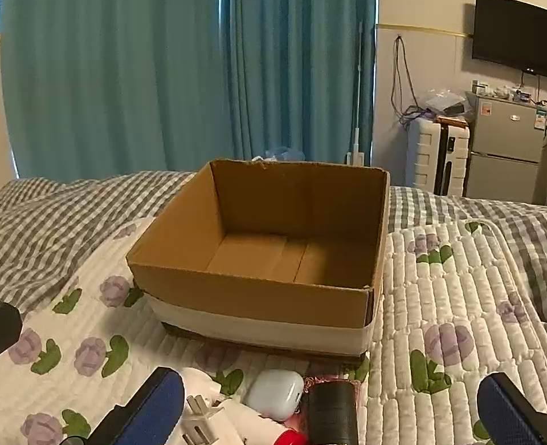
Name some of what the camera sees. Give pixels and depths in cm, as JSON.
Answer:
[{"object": "small fridge", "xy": [504, 155], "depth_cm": 147.3}, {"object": "wall television", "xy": [530, 38], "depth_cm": 140.1}]

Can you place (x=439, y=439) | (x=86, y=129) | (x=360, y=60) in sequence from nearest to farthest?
1. (x=439, y=439)
2. (x=86, y=129)
3. (x=360, y=60)

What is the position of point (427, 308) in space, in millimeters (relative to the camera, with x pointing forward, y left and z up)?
(307, -147, -82)

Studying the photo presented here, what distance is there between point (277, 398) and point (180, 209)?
8.64 inches

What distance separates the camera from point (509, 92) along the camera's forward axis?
1.44 metres

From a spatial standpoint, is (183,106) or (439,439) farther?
(183,106)

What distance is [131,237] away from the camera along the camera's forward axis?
19.25 inches

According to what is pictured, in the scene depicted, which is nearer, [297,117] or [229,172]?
[229,172]

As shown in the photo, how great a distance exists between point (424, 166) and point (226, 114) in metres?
1.29

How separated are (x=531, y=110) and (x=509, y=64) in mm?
397

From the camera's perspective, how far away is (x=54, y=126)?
1.04 m

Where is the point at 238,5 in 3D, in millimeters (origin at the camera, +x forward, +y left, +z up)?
(1949, 282, 1397)

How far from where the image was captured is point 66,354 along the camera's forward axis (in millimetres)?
319

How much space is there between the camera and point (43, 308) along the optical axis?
0.35 metres

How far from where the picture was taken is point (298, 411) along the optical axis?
26.7cm

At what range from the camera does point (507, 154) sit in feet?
4.81

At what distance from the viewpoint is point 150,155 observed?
1.52 meters

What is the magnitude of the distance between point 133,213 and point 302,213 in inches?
11.13
